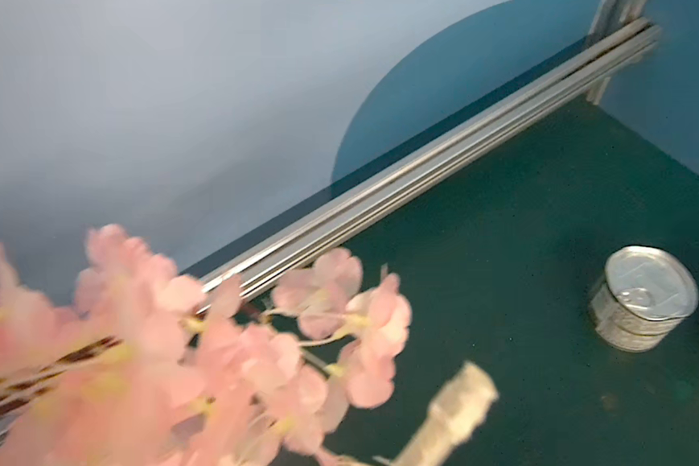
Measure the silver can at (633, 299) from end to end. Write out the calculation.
Physical span: about 9.4 cm
Edges: (597, 332), (677, 261)
Apparent span = sqrt((677 - 597)^2 + (332 - 261)^2) = 107 px
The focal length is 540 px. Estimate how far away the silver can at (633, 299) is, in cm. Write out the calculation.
Distance from the camera = focal length * physical span / apparent span = 540 * 9.4 / 107 = 47.4 cm
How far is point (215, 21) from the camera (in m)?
0.370
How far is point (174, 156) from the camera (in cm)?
42.2
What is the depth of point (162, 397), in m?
0.156
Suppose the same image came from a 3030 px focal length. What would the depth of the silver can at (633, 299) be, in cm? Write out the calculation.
Distance from the camera = focal length * physical span / apparent span = 3030 * 9.4 / 107 = 266.2 cm
